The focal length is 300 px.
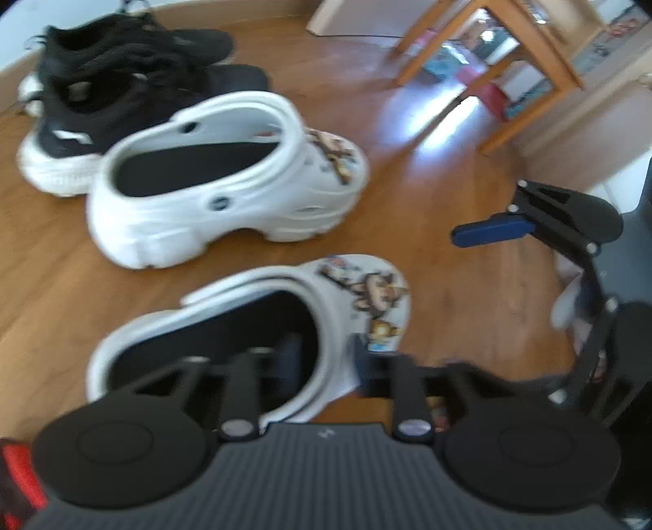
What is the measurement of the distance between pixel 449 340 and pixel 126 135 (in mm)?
394

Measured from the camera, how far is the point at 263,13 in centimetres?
46.1

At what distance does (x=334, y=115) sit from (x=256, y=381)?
0.43 meters

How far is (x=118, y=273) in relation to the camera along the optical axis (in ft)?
0.66

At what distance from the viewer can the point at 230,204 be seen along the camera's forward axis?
0.633 ft

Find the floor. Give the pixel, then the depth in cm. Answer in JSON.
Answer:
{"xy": [444, 171], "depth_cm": 52.1}

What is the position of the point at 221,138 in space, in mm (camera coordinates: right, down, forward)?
(-84, -96, 215)

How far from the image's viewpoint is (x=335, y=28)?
55.7 cm

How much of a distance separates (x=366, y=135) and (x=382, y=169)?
0.230 feet

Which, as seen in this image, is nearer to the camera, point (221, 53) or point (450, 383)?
point (450, 383)

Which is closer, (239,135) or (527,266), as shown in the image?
(239,135)

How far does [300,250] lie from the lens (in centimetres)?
29.6

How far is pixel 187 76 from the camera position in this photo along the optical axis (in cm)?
22.4

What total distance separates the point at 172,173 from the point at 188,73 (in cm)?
12.1

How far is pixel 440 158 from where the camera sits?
53.6 centimetres

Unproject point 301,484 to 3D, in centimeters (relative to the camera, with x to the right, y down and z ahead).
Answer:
(-0.5, 3.9, 4.2)

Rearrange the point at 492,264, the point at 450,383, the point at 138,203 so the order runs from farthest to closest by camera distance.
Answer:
1. the point at 492,264
2. the point at 138,203
3. the point at 450,383

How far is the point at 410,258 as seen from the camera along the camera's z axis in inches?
14.49

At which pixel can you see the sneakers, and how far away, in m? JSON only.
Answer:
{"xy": [135, 94], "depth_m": 0.180}
